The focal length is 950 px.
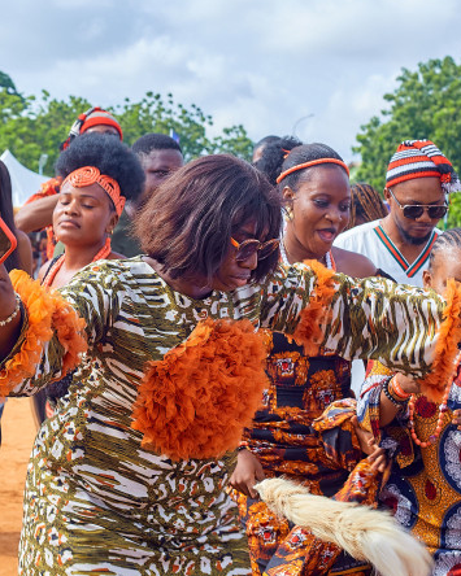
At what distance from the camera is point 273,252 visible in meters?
2.83

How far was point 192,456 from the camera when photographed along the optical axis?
274cm

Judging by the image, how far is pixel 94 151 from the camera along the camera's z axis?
15.1 ft

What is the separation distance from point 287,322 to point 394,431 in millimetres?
907

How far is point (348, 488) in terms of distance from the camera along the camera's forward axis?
3.59 meters

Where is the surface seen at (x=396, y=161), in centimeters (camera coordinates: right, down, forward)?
(92, -70, 531)

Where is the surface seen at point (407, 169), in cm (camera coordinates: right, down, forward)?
(96, -64, 519)

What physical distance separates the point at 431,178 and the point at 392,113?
1653 inches

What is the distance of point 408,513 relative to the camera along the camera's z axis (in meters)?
3.62

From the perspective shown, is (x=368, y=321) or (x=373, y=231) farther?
(x=373, y=231)

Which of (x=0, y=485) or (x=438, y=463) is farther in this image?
(x=0, y=485)

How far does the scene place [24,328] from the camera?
6.87ft

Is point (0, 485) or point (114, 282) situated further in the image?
point (0, 485)

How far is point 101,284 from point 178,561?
87 centimetres

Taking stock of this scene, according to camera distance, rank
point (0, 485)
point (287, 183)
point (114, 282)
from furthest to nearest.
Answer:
1. point (0, 485)
2. point (287, 183)
3. point (114, 282)

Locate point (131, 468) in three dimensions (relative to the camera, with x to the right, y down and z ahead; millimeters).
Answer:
(-283, 519, 2699)

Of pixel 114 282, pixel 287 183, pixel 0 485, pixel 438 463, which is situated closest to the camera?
pixel 114 282

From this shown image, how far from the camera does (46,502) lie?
9.05ft

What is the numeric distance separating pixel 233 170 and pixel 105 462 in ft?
3.02

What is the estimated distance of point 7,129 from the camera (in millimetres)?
43840

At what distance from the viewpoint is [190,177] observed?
278 cm

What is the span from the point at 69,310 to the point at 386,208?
220 inches

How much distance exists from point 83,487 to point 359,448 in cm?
137
